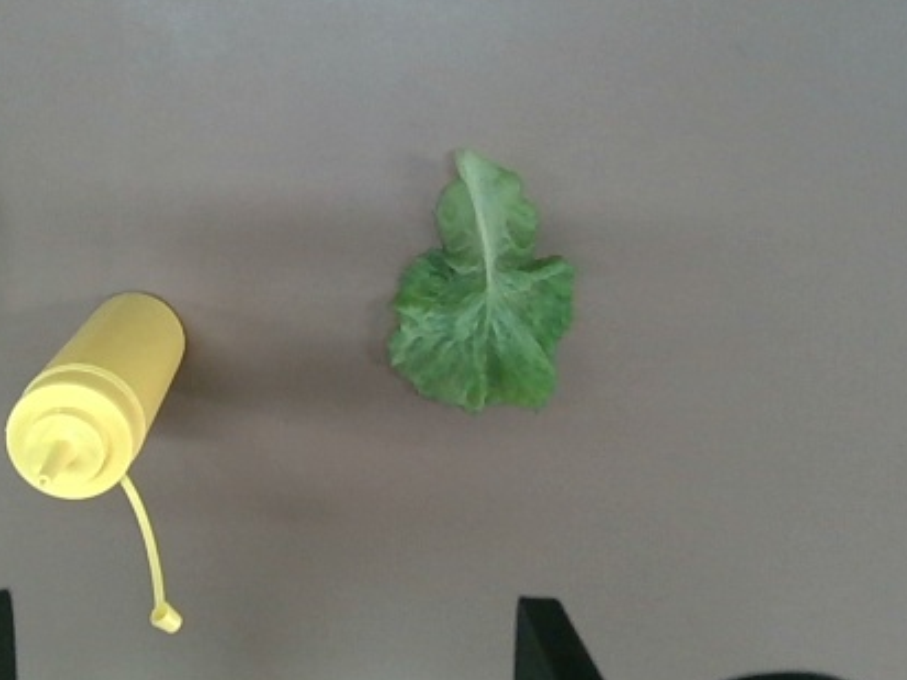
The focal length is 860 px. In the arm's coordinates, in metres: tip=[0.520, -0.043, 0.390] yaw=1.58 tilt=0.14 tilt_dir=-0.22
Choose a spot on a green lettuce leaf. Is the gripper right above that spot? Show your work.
Green lettuce leaf: pixel (483, 298)
Spot straight below the gripper: (325, 245)
Error right in the picture ≈ 0.099 m
Error up in the picture ≈ -0.031 m
Picture right, in the arm's axes = (cos(yaw), sin(yaw)) = (cos(1.58), sin(1.58)) = (-0.009, 1.000)
Picture up, in the arm's axes = (-sin(yaw), cos(yaw)) = (-1.000, -0.009)
Move = error right × picture right + error up × picture up = 0.099 × (-0.009, 1.000) + (-0.031) × (-1.000, -0.009) = (0.030, 0.099) m
New position = tip + move = (0.520, -0.043) + (0.030, 0.099) = (0.550, 0.056) m
Length of the move = √(0.030² + 0.099²) = 0.103 m
Lined up (within 0.02 m)? 0.103 ≥ 0.02, so no
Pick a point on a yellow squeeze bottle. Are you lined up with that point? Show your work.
Yellow squeeze bottle: pixel (93, 401)
Spot straight below the gripper: (325, 245)
Error right in the picture ≈ -0.105 m
Error up in the picture ≈ -0.044 m
Picture right, in the arm's axes = (cos(yaw), sin(yaw)) = (cos(1.58), sin(1.58)) = (-0.009, 1.000)
Picture up, in the arm's axes = (-sin(yaw), cos(yaw)) = (-1.000, -0.009)
Move = error right × picture right + error up × picture up = -0.105 × (-0.009, 1.000) + (-0.044) × (-1.000, -0.009) = (0.045, -0.105) m
New position = tip + move = (0.520, -0.043) + (0.045, -0.105) = (0.565, -0.148) m
Length of the move = √(0.045² + (-0.105)²) = 0.114 m
Lined up (within 0.02 m)? 0.114 ≥ 0.02, so no
